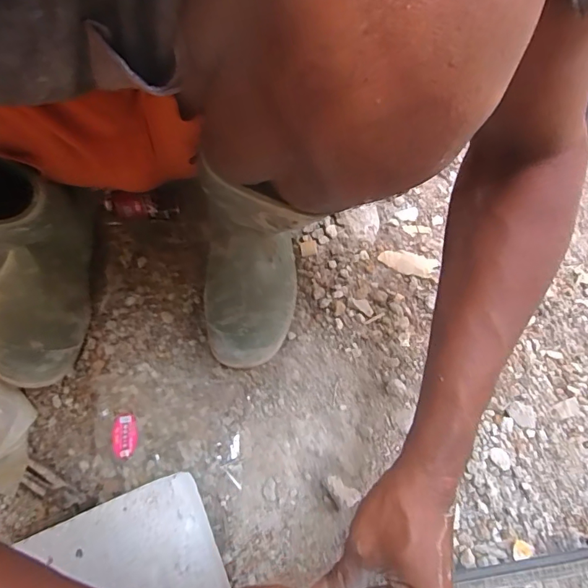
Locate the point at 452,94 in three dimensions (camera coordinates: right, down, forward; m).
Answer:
(0.048, -0.060, 0.136)

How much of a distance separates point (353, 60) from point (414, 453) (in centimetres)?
26.3

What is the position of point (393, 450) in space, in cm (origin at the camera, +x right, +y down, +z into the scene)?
(10.8, 17.1, 49.0)

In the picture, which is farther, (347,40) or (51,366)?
(51,366)

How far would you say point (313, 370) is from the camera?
52.7cm

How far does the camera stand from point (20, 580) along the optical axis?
0.207 meters

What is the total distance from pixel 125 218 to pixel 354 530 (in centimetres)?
45.3

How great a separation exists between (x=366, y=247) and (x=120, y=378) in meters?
0.334

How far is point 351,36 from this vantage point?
0.411ft

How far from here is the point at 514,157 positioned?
0.932 feet

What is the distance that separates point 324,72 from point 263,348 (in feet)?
1.274

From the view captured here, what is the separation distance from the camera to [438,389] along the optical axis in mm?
311

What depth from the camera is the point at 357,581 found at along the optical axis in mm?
309

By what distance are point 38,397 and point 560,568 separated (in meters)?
0.533

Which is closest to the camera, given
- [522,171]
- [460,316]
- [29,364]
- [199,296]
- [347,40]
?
[347,40]

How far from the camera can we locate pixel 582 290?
1.814ft

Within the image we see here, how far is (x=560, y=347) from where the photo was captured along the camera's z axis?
1.736 feet

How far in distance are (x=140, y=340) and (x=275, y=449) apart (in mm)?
208

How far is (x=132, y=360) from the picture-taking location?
531 mm

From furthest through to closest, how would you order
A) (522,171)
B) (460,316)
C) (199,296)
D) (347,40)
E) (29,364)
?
(199,296) → (29,364) → (460,316) → (522,171) → (347,40)

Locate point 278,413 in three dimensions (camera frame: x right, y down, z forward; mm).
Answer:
(-18, 135, 507)

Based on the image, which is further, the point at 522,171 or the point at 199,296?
the point at 199,296

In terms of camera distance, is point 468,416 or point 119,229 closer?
point 468,416
